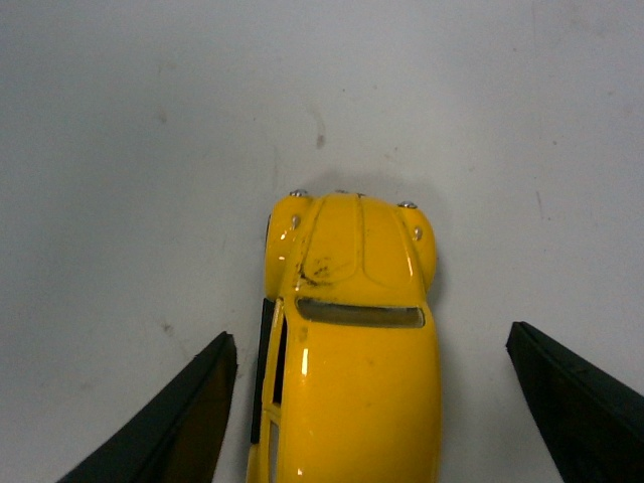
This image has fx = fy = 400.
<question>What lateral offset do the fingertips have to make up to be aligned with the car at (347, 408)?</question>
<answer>0.1 in left</answer>
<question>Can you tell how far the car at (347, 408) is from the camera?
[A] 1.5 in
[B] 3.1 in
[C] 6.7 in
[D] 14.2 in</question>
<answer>[B]</answer>
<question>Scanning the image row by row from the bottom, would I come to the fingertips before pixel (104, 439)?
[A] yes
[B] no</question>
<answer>[B]</answer>
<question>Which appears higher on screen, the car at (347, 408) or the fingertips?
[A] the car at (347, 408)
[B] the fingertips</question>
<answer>[B]</answer>
